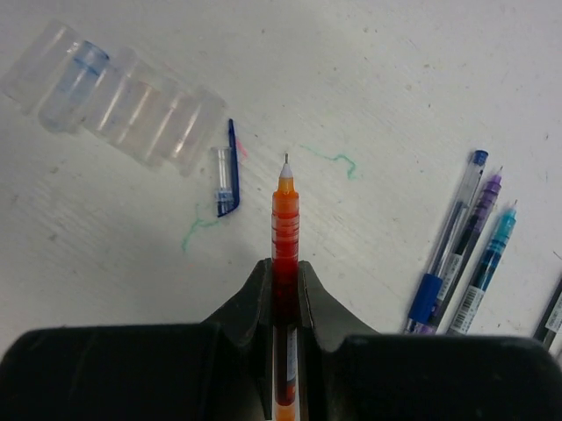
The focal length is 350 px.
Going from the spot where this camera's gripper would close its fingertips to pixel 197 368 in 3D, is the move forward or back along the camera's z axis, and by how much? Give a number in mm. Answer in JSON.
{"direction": "back", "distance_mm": 113}

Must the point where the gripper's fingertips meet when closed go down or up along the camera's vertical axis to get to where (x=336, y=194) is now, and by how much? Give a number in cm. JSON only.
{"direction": "up", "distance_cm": 3.0}

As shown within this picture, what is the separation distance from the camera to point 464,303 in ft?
0.699

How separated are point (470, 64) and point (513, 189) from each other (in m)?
0.086

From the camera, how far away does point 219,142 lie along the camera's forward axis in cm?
18.1

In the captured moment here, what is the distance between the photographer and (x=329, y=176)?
196 mm

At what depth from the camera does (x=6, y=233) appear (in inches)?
6.26

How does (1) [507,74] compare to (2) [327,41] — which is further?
(1) [507,74]

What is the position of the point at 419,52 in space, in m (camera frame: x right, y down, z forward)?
(0.080, -0.100, 0.209)

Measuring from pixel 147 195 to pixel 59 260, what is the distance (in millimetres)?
52

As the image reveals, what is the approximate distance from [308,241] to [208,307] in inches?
2.53

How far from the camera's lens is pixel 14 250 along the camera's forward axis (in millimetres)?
160

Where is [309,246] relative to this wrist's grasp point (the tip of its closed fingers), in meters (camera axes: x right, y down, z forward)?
(0.013, -0.001, 0.044)

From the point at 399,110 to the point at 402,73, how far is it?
0.074 ft

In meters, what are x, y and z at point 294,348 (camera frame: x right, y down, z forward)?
(0.002, 0.050, 0.130)

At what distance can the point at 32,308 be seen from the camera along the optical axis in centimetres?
16.2

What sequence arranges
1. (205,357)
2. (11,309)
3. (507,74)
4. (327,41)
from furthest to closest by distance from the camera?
(507,74) > (327,41) > (11,309) > (205,357)

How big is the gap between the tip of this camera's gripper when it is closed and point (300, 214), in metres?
0.048

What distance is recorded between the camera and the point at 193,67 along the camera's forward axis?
17.7 cm

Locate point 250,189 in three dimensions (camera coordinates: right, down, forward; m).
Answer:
(-0.020, -0.014, 0.186)

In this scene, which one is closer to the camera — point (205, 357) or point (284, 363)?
point (205, 357)

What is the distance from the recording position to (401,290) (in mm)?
208

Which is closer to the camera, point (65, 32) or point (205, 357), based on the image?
point (205, 357)

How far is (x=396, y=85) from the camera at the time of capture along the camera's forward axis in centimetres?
20.5

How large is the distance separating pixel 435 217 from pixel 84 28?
216 millimetres

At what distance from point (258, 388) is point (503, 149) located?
0.225 m

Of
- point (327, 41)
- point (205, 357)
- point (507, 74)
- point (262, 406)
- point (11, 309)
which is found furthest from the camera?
point (507, 74)
